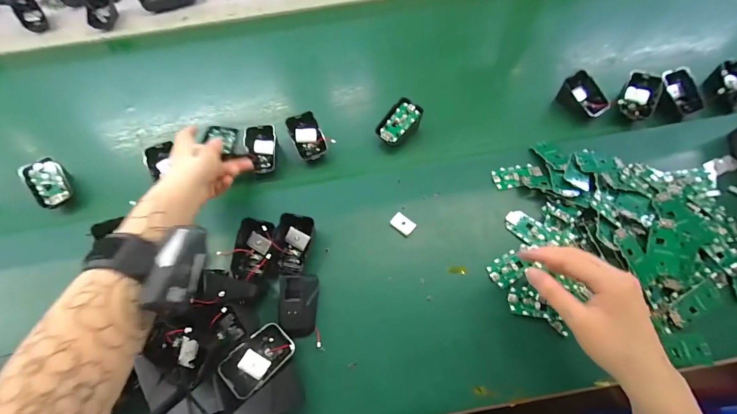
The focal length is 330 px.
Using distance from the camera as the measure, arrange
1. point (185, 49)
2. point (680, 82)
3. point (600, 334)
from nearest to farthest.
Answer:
point (600, 334) → point (680, 82) → point (185, 49)

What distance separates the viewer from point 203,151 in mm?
359

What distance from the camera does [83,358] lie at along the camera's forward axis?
0.219 m

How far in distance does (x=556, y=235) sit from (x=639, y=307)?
0.145m

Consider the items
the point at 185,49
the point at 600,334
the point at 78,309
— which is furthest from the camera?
the point at 185,49

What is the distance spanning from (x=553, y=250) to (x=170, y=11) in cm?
80.5

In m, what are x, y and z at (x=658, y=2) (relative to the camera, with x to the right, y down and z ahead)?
(0.659, -0.464, 0.743)

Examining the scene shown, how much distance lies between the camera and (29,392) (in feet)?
0.646

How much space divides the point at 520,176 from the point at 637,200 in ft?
0.432

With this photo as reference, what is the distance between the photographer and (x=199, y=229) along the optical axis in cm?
28.4

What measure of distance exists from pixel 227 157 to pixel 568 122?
522mm

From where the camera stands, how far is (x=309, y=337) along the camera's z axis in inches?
14.57

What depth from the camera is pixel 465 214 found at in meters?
0.429

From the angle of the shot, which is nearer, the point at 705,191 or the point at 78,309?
the point at 78,309

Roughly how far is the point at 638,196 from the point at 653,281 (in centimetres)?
10.3

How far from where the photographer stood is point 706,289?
1.205 ft

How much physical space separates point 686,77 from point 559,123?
0.183 meters

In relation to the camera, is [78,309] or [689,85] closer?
[78,309]

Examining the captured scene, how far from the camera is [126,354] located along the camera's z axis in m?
0.245

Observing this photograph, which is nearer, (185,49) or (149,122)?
(149,122)

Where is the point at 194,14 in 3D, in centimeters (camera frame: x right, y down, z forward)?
(-34.4, -38.0, 64.6)

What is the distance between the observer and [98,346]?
22.7 centimetres

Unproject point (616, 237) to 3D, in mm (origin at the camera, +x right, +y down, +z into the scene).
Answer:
(278, 35, 368)
